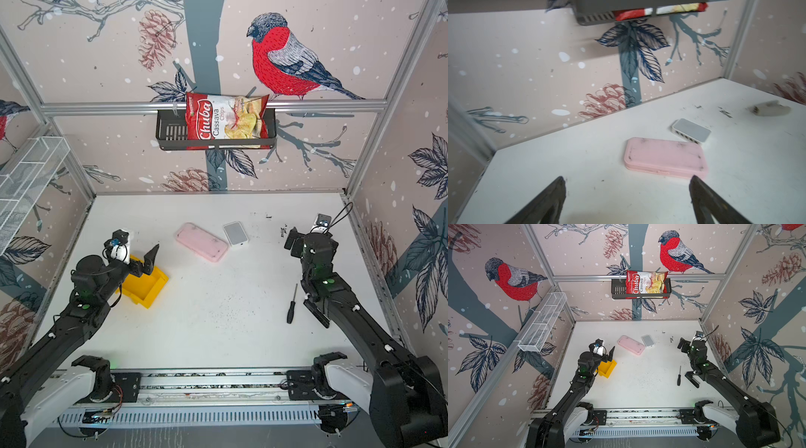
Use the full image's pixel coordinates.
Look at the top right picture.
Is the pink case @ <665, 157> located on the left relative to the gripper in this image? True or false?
False
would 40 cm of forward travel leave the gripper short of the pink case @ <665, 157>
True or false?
False
